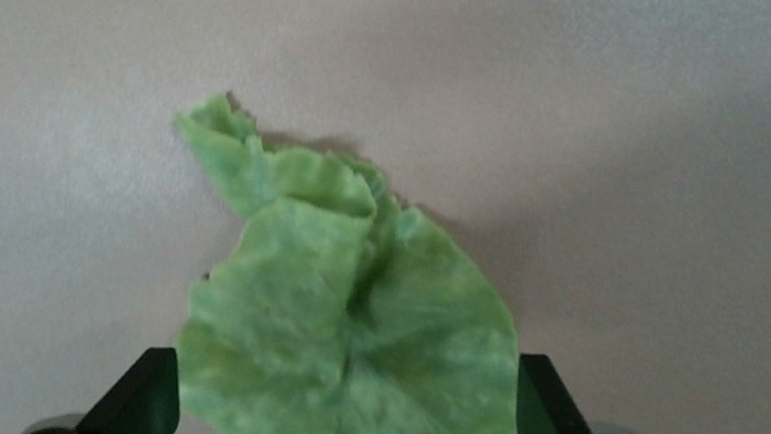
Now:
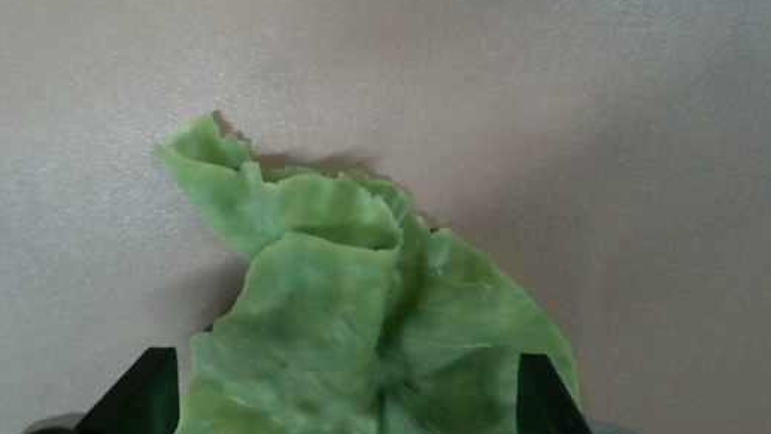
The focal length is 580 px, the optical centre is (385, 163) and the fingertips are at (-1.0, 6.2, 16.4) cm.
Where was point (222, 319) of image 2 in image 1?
[218, 269]
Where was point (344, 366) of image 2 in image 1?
[317, 315]
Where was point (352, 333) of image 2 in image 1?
[327, 287]
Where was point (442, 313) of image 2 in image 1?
[405, 279]
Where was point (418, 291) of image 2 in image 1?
[386, 258]
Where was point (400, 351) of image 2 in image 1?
[366, 308]
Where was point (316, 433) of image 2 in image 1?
[290, 374]
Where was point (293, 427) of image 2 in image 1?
[270, 367]
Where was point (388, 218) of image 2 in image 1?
[366, 194]
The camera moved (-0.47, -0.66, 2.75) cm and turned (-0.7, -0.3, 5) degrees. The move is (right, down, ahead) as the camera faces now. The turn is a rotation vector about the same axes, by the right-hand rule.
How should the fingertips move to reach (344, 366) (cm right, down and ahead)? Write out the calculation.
Match in image 1: (317, 315)
Lens distortion: small
Without the rotation = (317, 315) rotated by (0.7, 0.3, -5) degrees = (333, 313)
Disparity in y = 313 - 366 = -53 px
Pixels from centre = 313 - 163 = 150 px
Depth = (focal length * move down - pixels from centre * move ahead) / disparity = (580 * (-0.66) - 150 * 2.75) / (-53) = (-382.8 - 412.5) / (-53) = -795.3 / (-53) = 15.0 cm
Right of the camera = (x - centre x) * depth / focal length = (344 - 385) * 15.0 / 580 = -1.1 cm
Down from the camera = (y - centre y) * depth / focal length = (366 - 163) * 15.0 / 580 = 5.2 cm
Offset = (right, down, depth) - fingertips = (-1.1, 5.2, 15.0) - (-1.0, 6.2, 16.4) = (-0.1, -1.0, -1.4) cm
Would closing now pinch that exact spot? maybe
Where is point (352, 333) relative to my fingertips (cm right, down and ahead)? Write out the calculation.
Match in image 1: (327, 287)
Lens distortion: small
Without the rotation = (327, 287) rotated by (0.7, 0.3, -5) degrees = (341, 284)
Disparity in y = 284 - 333 = -49 px
Pixels from centre = 284 - 163 = 121 px
Depth = (focal length * move down - pixels from centre * move ahead) / disparity = (580 * (-0.66) - 121 * 2.75) / (-49) = (-382.8 - 332.75) / (-49) = -715.55 / (-49) = 14.6 cm
Right of the camera = (x - centre x) * depth / focal length = (352 - 385) * 14.6 / 580 = -0.8 cm
Down from the camera = (y - centre y) * depth / focal length = (333 - 163) * 14.6 / 580 = 4.3 cm
Offset = (right, down, depth) - fingertips = (-0.8, 4.3, 14.6) - (-1.0, 6.2, 16.4) = (0.2, -1.9, -1.8) cm
Would closing now pinch that exact spot? no
